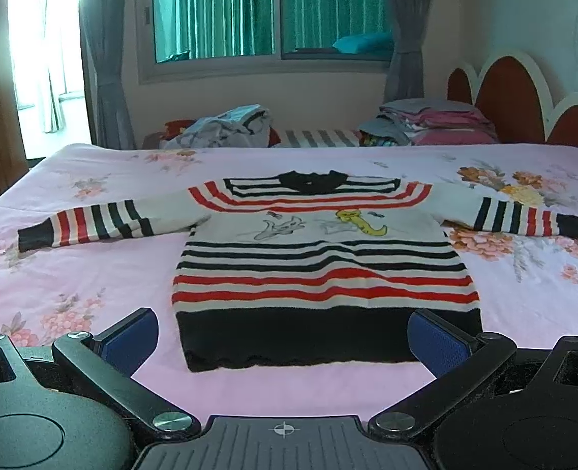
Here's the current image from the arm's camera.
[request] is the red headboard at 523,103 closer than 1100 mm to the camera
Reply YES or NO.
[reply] NO
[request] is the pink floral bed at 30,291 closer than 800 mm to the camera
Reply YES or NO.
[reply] YES
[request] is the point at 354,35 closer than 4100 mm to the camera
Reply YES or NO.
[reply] YES
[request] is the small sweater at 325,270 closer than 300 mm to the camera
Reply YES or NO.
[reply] NO
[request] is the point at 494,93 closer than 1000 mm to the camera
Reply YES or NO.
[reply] NO
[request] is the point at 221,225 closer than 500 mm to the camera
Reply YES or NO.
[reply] NO
